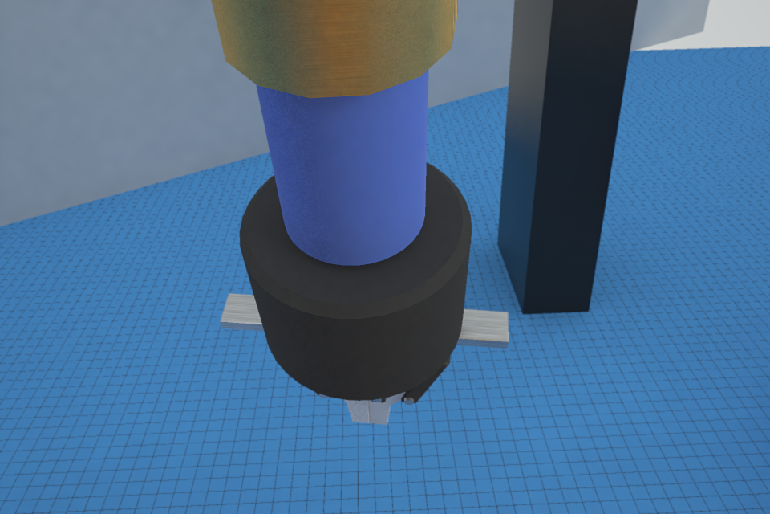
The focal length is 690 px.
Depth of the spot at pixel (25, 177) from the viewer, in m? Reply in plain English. About 2.37m.
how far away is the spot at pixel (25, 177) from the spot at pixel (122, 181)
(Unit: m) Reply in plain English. Just about 0.33m.
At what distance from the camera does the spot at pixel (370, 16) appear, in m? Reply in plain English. About 0.15m.
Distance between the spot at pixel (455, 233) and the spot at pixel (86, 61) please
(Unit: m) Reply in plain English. Around 2.44m, point to point.
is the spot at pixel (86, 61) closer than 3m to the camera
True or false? True
